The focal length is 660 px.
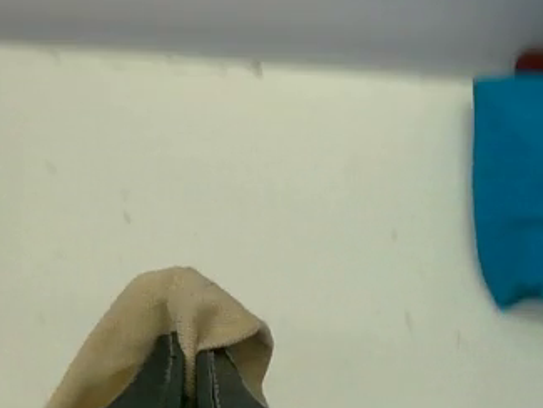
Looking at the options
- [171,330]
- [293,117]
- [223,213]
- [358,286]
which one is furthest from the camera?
[293,117]

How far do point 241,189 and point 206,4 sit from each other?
0.205 m

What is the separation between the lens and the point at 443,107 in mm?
678

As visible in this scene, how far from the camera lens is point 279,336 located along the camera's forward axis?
0.551 m

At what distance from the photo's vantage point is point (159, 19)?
0.724 meters

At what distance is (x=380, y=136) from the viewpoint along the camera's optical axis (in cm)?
66.3

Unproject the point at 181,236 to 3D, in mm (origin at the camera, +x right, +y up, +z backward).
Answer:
(-85, -30, -608)

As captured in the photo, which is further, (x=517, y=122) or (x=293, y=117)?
(x=293, y=117)

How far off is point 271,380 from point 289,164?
8.54 inches

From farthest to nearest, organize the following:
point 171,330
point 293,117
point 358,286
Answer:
point 293,117 → point 358,286 → point 171,330

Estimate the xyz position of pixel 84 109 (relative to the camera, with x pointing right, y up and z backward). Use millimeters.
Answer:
(-201, 101, -699)

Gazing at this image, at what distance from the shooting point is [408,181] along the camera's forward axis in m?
0.633

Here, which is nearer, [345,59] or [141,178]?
[141,178]

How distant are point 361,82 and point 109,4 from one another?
0.923 ft

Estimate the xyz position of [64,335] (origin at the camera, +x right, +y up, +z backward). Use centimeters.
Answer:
(-18.2, -11.5, -55.5)

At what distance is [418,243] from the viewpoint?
597mm

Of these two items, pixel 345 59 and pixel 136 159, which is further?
pixel 345 59

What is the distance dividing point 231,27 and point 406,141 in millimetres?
222

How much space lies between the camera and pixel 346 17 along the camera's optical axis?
0.686m

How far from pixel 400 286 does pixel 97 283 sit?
26.7 cm

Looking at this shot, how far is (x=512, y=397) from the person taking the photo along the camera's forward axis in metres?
0.520

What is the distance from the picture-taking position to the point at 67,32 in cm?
75.6

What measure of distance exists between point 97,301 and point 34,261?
3.12 inches
